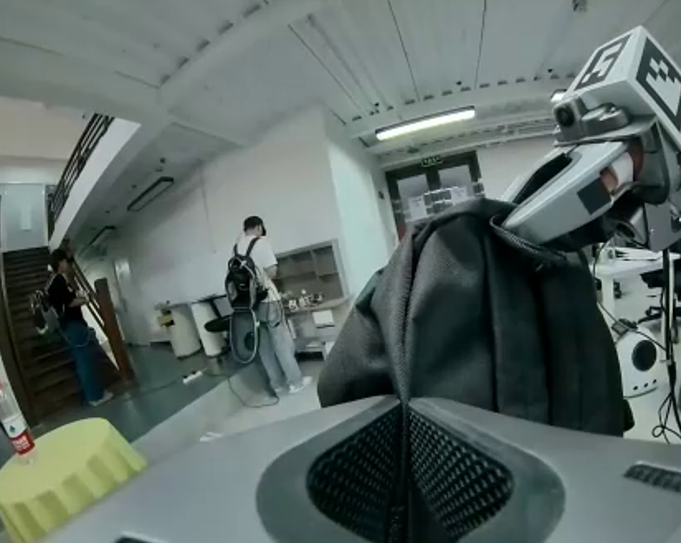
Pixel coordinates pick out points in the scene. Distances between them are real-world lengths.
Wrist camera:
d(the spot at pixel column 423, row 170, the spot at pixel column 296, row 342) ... 3.84 meters
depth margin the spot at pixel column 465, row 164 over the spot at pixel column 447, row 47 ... 2.40 meters
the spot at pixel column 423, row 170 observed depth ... 4.47 meters
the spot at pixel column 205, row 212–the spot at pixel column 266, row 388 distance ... 2.48 meters
